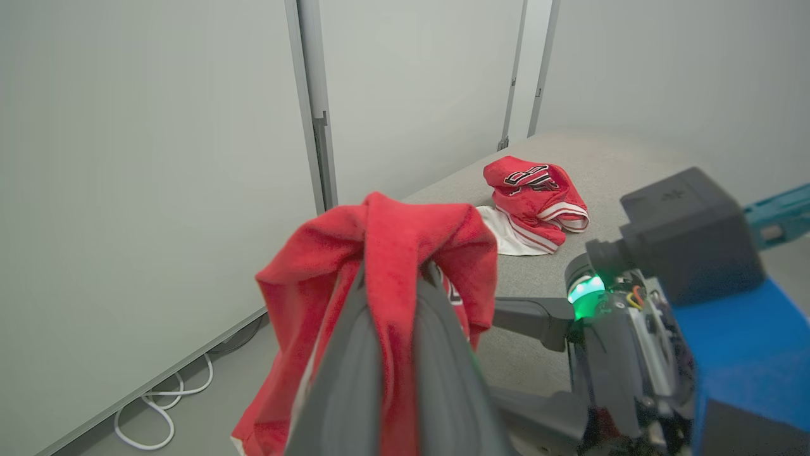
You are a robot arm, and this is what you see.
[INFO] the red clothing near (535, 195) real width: 10.7 centimetres
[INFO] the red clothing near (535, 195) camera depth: 45.4 centimetres
